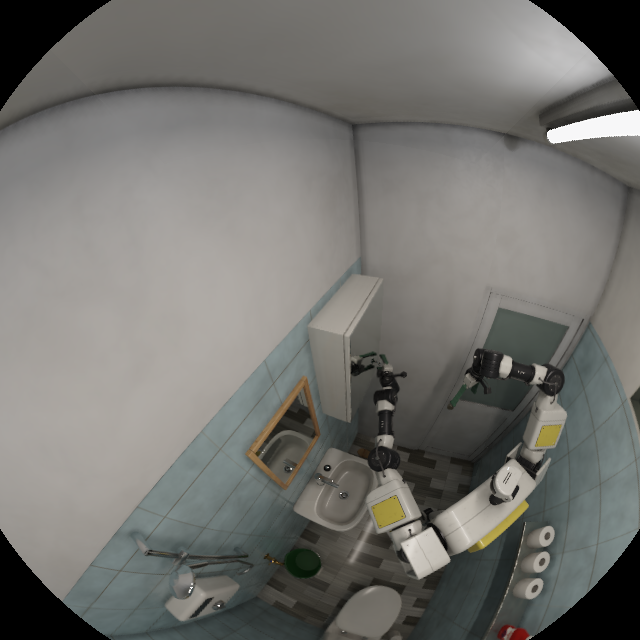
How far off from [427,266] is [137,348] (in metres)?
1.094

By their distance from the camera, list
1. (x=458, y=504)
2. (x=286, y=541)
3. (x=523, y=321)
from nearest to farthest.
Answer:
1. (x=458, y=504)
2. (x=523, y=321)
3. (x=286, y=541)

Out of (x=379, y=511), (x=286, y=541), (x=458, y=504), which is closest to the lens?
(x=458, y=504)

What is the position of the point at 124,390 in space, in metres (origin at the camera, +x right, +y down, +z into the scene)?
(-0.314, 0.113, 0.264)

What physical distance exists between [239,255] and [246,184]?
6.08 inches

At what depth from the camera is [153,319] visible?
30.4 cm

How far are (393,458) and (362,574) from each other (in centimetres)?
162.1

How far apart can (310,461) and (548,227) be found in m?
1.637

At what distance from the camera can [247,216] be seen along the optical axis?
0.437 meters

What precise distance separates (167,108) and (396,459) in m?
1.145

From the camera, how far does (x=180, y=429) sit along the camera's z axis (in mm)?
374

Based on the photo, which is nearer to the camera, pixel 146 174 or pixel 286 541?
pixel 146 174

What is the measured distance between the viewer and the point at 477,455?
160.5 cm

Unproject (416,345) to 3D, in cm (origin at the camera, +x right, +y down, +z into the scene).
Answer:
(56.5, 14.9, 126.4)

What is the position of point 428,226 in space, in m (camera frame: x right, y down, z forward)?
(0.472, -0.407, 0.870)

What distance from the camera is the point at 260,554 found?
0.785 metres

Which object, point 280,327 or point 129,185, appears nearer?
point 129,185

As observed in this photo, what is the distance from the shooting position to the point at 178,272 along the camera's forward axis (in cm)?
33.0

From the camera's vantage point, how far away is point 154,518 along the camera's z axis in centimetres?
28.6

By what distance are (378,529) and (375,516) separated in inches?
2.05

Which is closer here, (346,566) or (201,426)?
(201,426)

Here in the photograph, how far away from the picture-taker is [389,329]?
129.6cm

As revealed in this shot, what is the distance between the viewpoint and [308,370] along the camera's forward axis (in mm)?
850
